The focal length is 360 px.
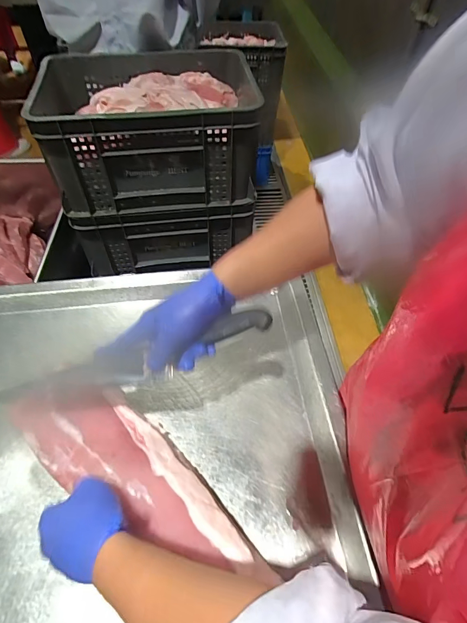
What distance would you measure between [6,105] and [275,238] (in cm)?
255.8

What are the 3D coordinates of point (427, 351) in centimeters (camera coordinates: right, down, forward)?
(14.1, 2.9, 26.3)

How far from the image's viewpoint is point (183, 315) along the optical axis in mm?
398

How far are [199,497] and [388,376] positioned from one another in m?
0.26

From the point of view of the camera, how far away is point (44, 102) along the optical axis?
89.0 cm

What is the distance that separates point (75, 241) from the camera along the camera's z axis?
1043 mm

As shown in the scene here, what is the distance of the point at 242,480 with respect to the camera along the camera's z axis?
48.9cm

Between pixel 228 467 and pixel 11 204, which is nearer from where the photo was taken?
pixel 228 467

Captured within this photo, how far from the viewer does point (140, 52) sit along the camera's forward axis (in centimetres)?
94.1

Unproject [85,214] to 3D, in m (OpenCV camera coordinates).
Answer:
(-0.378, -0.246, 0.924)

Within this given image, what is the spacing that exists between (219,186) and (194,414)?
61.6cm

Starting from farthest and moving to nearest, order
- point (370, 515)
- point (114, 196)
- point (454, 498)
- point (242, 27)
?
1. point (242, 27)
2. point (114, 196)
3. point (370, 515)
4. point (454, 498)

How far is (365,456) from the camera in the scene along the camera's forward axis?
359mm

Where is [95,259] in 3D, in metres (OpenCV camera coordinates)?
(-0.414, -0.155, 1.089)

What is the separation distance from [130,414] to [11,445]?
0.597 feet

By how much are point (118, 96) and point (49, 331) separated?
59.7 centimetres

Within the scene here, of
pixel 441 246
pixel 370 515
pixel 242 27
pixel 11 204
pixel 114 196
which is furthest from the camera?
pixel 242 27

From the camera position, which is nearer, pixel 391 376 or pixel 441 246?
pixel 441 246

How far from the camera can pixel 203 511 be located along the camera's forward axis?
413mm

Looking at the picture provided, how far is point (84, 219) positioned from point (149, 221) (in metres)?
0.16

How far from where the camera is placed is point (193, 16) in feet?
3.34

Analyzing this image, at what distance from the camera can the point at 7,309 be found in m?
0.63

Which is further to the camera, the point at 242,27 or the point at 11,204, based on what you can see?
the point at 242,27
